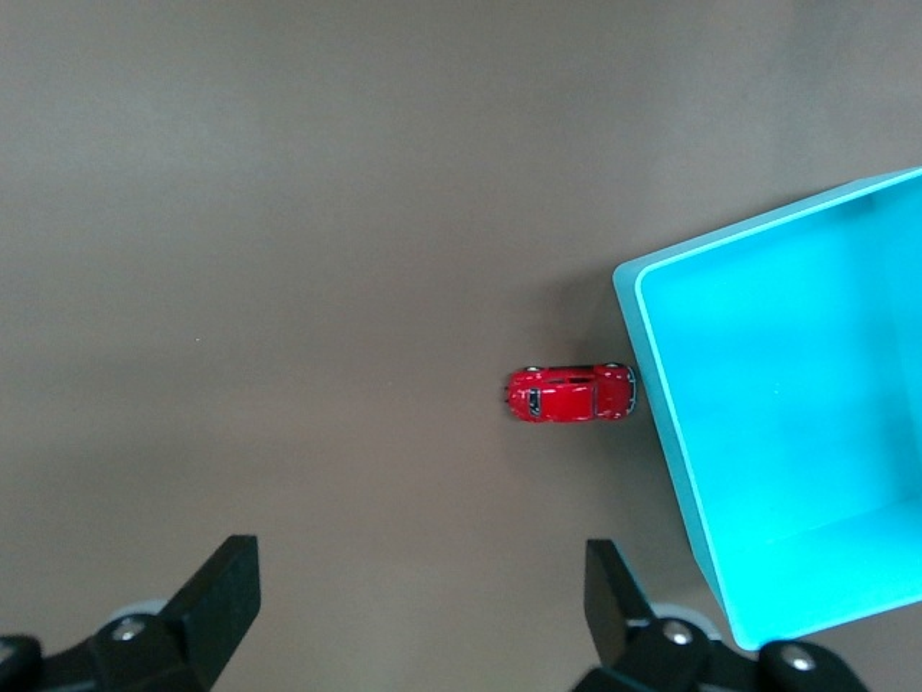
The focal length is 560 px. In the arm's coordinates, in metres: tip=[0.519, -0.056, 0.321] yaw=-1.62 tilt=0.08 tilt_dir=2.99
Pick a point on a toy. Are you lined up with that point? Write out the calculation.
Toy: pixel (569, 392)
Going straight down, the gripper lands at: (451, 342)
Error right in the image ≈ 0.098 m
Error up in the image ≈ -0.037 m
Image right, in the arm's axes = (cos(yaw), sin(yaw)) = (cos(-1.62), sin(-1.62)) = (-0.049, -0.999)
Image up, in the arm's axes = (-sin(yaw), cos(yaw)) = (0.999, -0.049)
Move = error right × image right + error up × image up = 0.098 × (-0.049, -0.999) + (-0.037) × (0.999, -0.049) = (-0.042, -0.096) m
New position = tip + move = (0.519, -0.056) + (-0.042, -0.096) = (0.477, -0.152) m
Length of the move = √((-0.042)² + (-0.096)²) = 0.105 m
Lined up (within 0.02 m)? 0.105 ≥ 0.02, so no
